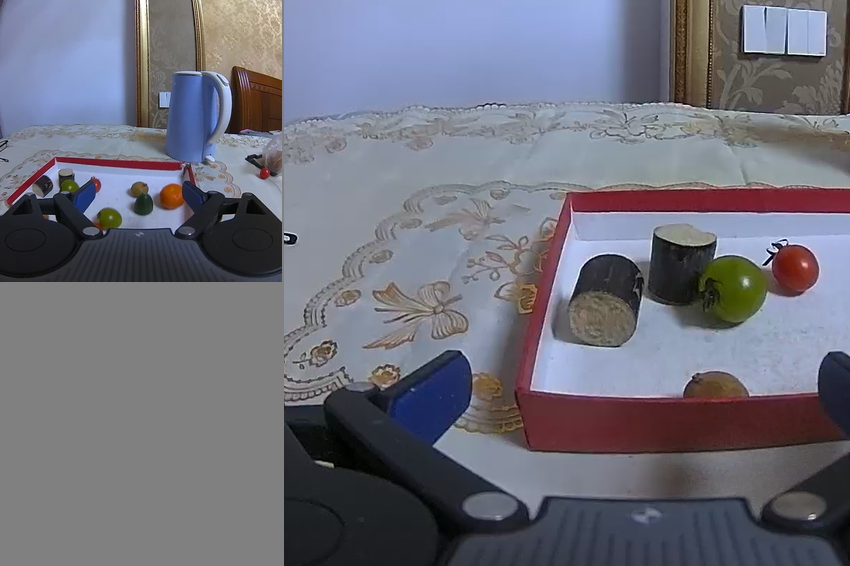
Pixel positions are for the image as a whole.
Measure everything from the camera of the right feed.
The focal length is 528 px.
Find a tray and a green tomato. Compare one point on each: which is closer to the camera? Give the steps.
Tray: pixel (661, 422), depth ≈ 18.4 cm
Green tomato: pixel (733, 288), depth ≈ 25.8 cm
Compare the depths: 18.4 < 25.8
Closer to the camera: tray
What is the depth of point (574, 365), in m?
0.242
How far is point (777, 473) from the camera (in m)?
0.184
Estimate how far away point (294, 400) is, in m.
0.204
